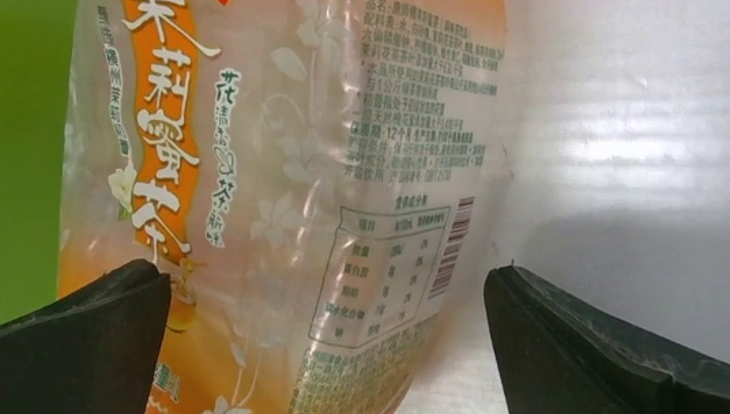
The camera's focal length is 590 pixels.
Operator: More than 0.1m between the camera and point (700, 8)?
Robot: Yes.
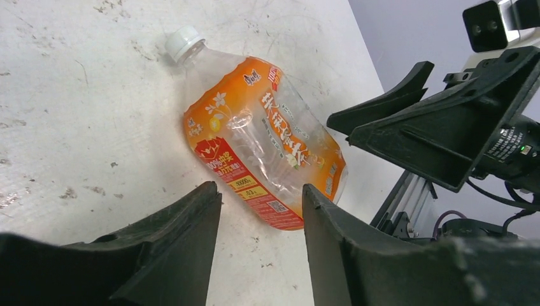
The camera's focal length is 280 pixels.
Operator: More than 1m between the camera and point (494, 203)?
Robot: No.
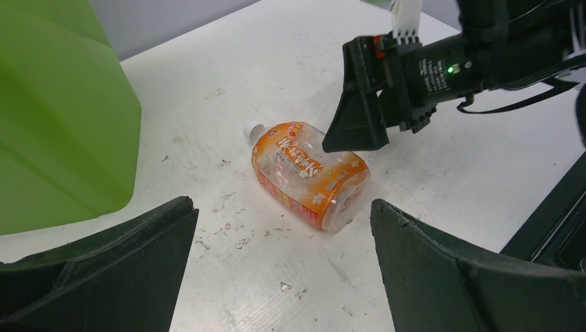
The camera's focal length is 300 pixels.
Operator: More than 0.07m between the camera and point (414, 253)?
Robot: Yes.
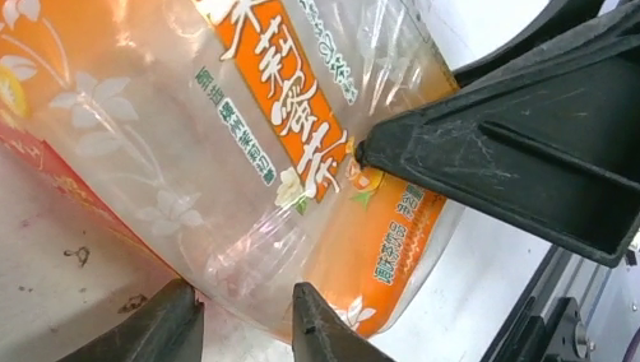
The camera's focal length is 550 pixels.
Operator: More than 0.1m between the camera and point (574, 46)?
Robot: Yes.
